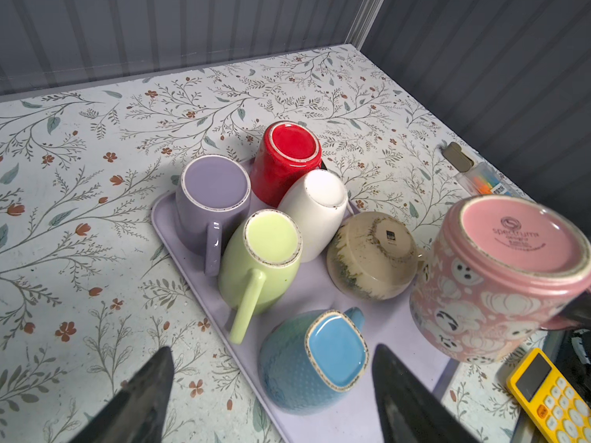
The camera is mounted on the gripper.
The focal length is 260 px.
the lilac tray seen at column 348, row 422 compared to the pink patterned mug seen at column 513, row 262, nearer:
the pink patterned mug
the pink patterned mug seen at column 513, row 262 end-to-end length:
13.4 centimeters
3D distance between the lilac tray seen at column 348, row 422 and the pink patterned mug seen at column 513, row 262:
21.4 centimeters
